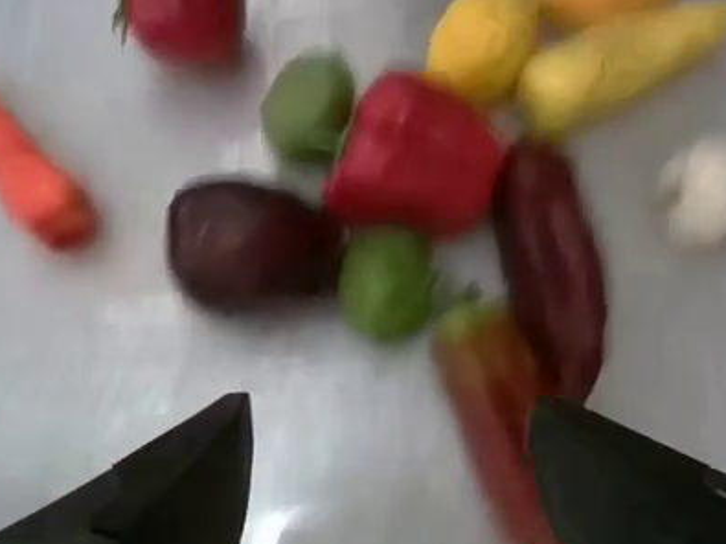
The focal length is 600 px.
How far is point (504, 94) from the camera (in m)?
0.301
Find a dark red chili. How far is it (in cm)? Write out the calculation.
Location: (550, 260)
Edge pixels: (508, 283), (600, 260)
Span in pixels = sqrt((600 - 508)^2 + (283 - 260)^2) = 95 px
Actual span: about 3.9 cm
Depth = focal length * actual span / span in pixels = 600 * 3.9 / 95 = 24.6 cm
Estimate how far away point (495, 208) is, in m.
0.275
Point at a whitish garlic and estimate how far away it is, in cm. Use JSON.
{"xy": [710, 188], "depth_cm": 25.7}
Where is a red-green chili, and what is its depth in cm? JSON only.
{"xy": [504, 425], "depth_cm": 23.5}
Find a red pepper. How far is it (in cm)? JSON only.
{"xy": [412, 151], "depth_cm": 24.8}
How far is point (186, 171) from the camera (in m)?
0.318
